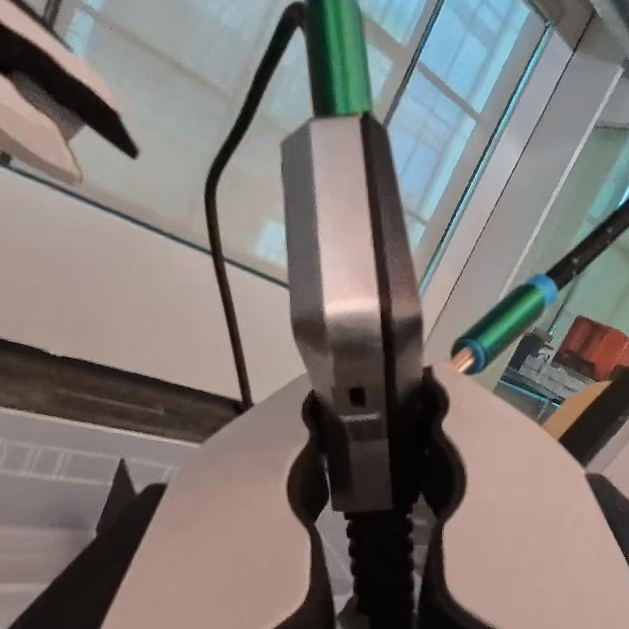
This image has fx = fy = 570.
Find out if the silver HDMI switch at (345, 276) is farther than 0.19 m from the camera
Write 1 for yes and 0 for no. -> 0
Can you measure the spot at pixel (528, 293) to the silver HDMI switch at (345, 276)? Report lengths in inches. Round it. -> 3
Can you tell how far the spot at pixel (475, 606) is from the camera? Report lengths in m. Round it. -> 0.06
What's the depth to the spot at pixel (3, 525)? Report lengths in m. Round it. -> 0.49
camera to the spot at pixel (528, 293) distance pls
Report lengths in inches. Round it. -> 6
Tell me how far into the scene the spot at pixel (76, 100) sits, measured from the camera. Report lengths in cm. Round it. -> 31
